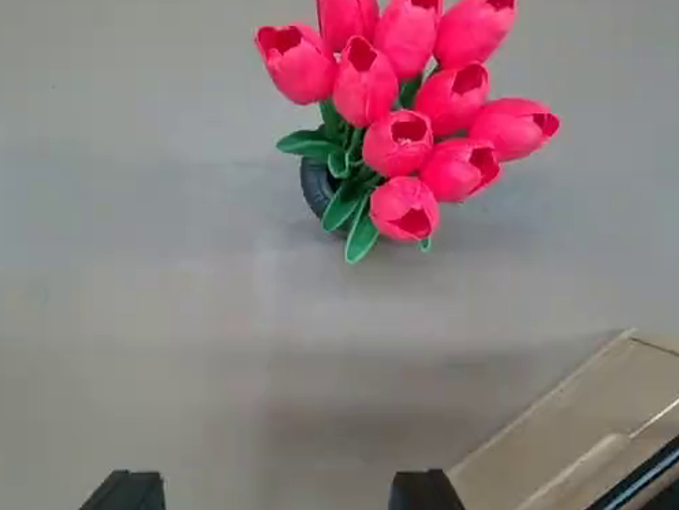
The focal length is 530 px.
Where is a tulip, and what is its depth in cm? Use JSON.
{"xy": [301, 64], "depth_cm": 25.9}
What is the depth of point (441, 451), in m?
0.620
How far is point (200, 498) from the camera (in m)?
0.643
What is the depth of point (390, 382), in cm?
61.3
